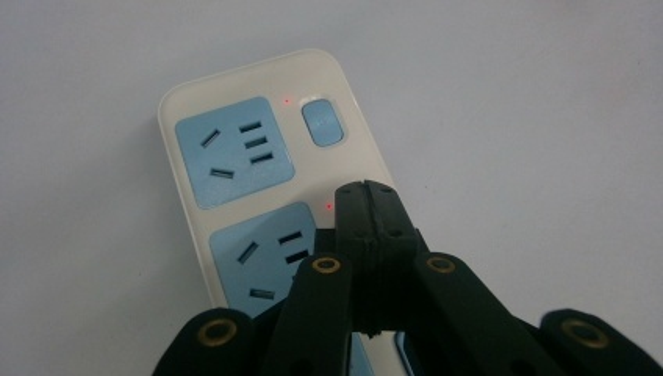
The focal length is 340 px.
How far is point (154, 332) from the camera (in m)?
0.127
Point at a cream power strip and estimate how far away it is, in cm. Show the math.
Location: (235, 141)
Edges: (183, 209), (379, 153)
Size in the image = sqrt((379 - 183)^2 + (209 - 153)^2) = 204 px
Actual size: about 6.9 cm
Depth = focal length * actual size / size in the image = 340 * 6.9 / 204 = 11.5 cm
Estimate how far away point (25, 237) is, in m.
0.132
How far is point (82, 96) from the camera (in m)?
0.148
